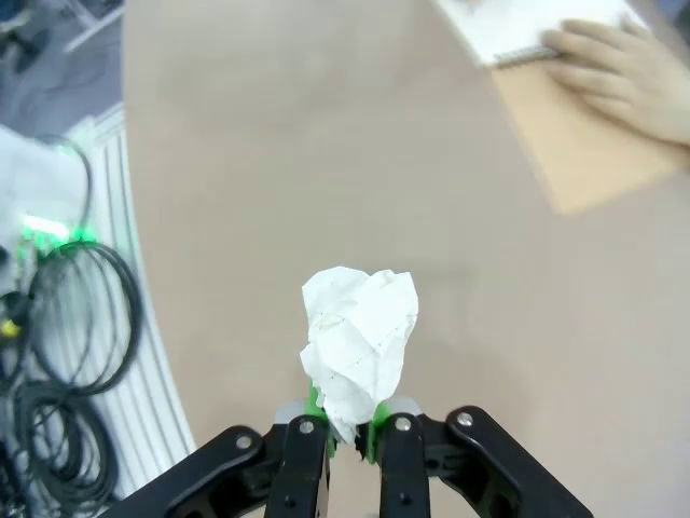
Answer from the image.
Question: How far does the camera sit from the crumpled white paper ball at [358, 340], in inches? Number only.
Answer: 4.2

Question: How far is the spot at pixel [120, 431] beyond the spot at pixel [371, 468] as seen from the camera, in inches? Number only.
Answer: 7.5

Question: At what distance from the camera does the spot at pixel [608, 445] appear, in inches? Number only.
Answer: 9.1

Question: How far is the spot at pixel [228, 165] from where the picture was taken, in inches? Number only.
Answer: 12.1

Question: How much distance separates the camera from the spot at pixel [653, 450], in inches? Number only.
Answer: 8.7

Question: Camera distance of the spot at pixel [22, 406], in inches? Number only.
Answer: 17.3

